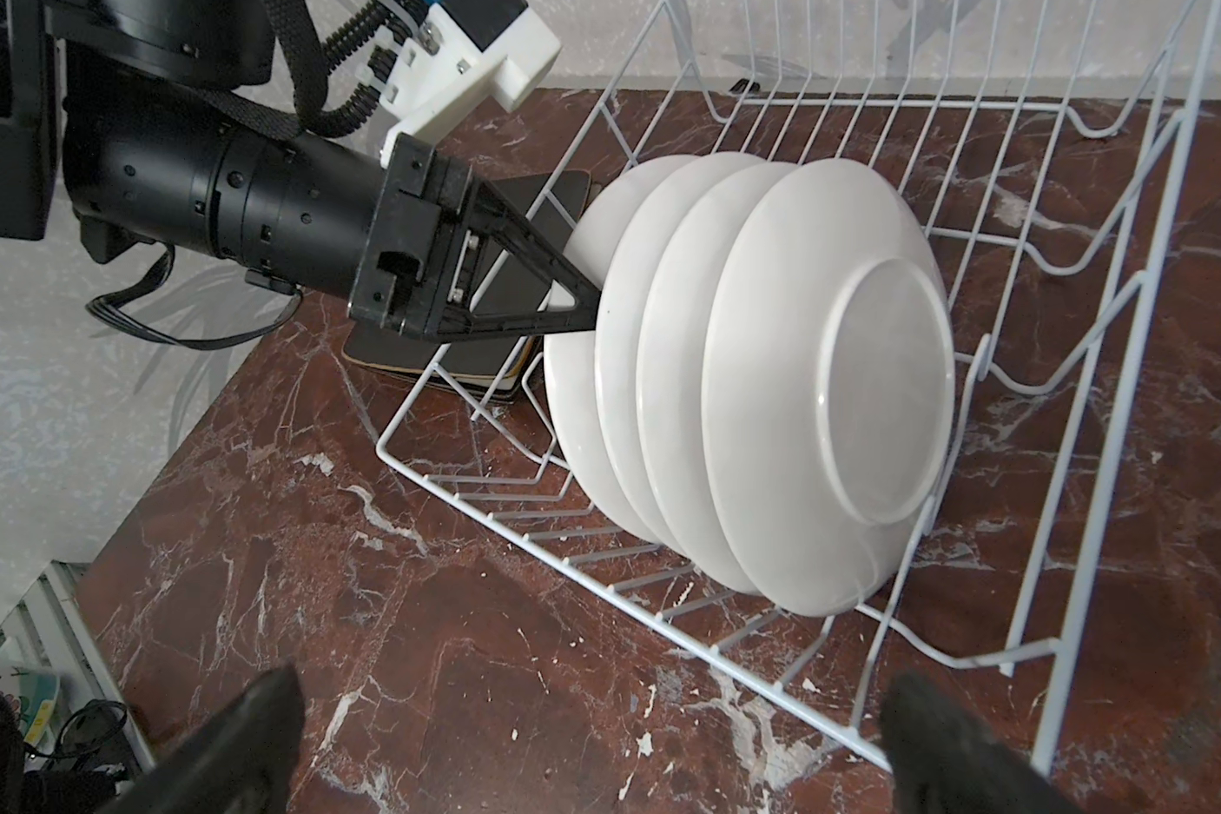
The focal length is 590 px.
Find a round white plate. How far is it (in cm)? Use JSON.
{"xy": [827, 351], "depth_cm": 23.3}
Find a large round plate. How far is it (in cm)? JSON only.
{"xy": [665, 207], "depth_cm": 26.2}
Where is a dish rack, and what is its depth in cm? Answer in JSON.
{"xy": [926, 47], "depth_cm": 47.8}
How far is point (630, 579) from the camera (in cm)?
37.3
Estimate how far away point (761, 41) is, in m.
0.55
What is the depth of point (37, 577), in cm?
63.8
